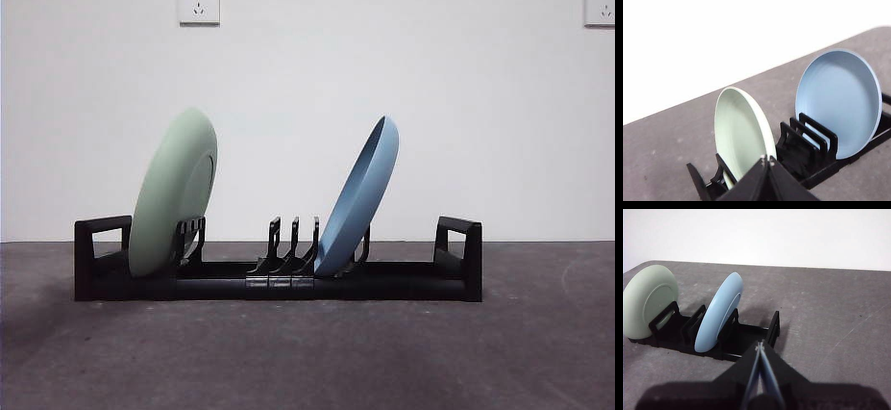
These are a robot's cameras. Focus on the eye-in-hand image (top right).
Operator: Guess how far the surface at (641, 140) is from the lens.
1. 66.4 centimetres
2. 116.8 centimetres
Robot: 1
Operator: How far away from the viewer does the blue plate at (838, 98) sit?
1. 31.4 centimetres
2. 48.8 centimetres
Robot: 2
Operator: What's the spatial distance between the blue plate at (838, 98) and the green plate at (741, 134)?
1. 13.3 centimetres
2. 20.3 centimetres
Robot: 2
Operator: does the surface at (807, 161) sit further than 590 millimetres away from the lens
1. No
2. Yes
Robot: 1
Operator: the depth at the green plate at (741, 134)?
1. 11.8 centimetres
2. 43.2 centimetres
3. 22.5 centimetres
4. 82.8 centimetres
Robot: 2
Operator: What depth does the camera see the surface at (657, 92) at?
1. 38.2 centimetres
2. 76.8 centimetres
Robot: 2
